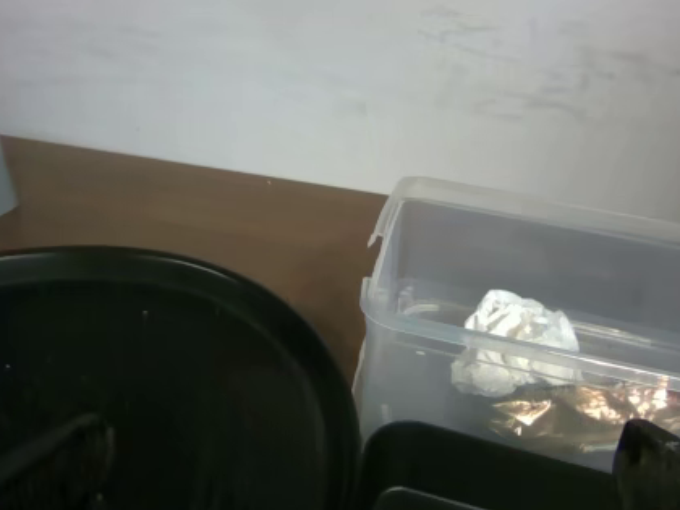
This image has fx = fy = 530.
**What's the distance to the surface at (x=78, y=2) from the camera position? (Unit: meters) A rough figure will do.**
0.58 meters

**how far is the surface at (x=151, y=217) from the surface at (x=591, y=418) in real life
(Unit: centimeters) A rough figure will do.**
42 centimeters

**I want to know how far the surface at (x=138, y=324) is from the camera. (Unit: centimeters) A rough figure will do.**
37 centimeters

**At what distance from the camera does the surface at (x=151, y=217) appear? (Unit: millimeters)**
524 millimeters

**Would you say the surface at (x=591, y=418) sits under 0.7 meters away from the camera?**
Yes

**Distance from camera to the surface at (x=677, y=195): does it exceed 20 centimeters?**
Yes

